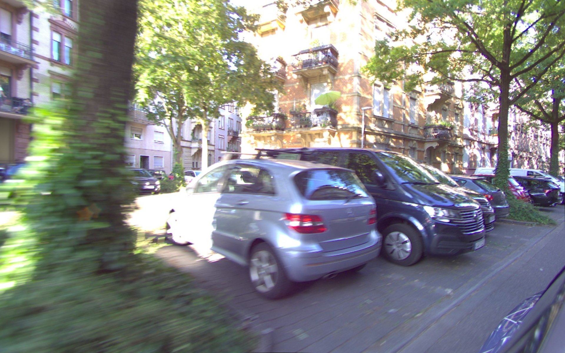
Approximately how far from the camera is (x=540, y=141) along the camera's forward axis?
50.9 m

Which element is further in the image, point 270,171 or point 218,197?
point 218,197

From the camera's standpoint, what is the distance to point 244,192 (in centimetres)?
387

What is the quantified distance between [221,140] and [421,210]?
48.6 metres

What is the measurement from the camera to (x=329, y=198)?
3.45 metres

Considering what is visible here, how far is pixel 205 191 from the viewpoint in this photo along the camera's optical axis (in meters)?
4.92

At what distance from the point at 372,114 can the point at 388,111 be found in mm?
2242

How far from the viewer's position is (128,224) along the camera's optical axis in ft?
20.2

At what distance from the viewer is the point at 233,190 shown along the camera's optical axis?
4.09 metres

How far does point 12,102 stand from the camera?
19.9m

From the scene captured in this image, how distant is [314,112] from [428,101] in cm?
1009

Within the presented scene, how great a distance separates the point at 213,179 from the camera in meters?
4.63

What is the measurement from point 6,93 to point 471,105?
124ft

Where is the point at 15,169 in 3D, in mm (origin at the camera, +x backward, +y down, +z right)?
(-11047, -128, -9967)

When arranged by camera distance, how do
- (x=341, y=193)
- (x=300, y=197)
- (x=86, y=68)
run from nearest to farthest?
(x=86, y=68) < (x=300, y=197) < (x=341, y=193)

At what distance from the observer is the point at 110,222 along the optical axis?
19.4 ft

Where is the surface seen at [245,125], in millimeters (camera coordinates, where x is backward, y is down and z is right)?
(-19066, -3011, -2178)

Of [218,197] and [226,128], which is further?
[226,128]

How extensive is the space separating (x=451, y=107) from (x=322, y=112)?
603 inches

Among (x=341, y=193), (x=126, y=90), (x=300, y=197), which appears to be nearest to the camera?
(x=126, y=90)

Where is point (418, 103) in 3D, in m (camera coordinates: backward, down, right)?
(-21.22, -4.87, 10.18)

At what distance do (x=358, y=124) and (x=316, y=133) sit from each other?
8.22 ft

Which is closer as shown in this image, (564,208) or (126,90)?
(126,90)
